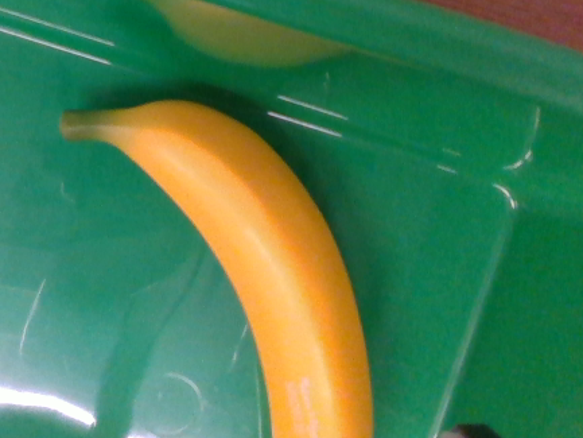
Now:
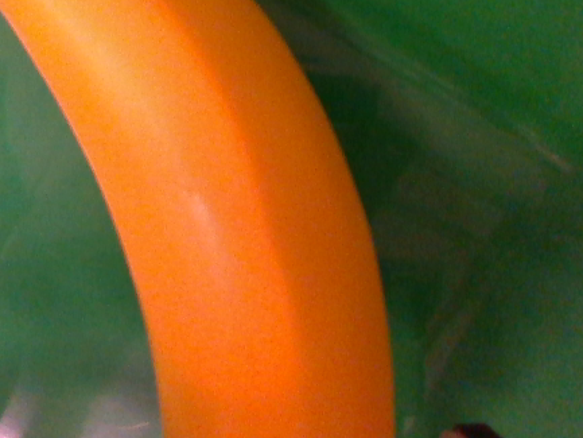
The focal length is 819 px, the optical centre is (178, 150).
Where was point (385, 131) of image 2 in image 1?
[329, 167]
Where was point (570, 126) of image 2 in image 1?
[420, 143]
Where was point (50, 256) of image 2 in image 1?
[177, 267]
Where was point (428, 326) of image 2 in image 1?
[373, 258]
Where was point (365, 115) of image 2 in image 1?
[317, 161]
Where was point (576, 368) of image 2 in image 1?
[453, 261]
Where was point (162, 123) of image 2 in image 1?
[226, 205]
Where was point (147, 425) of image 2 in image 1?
[244, 339]
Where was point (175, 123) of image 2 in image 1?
[232, 204]
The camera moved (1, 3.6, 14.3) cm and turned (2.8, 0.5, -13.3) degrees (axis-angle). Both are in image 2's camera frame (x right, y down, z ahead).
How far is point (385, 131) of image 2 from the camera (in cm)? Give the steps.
Match in image 1: (329, 167)
Lens distortion: small
Corrected for the turn = (329, 167) rotated by (-2.8, -0.5, 13.3) degrees = (310, 240)
Parallax in y = 240 - 131 = 109 px
Pixels from centre = 240 - 150 = 90 px
Depth = (focal length · move down - pixels from centre · move ahead) / parallax = (819 · 3.6 - 90 · 14.3) / 109 = (2948.4 - 1287) / 109 = 1661.4 / 109 = 15.2 cm
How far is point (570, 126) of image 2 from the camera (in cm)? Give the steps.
Match in image 1: (420, 143)
Lens distortion: small
Corrected for the turn = (420, 143) rotated by (-2.8, -0.5, 13.3) degrees = (403, 238)
Parallax in x = 403 - 570 = -167 px
Pixels from centre = 403 - 178 = 225 px
Depth = (focal length · move right - pixels from centre · move ahead) / parallax = (819 · 1 - 225 · 14.3) / (-167) = (819 - 3217.5) / (-167) = -2398.5 / (-167) = 14.4 cm
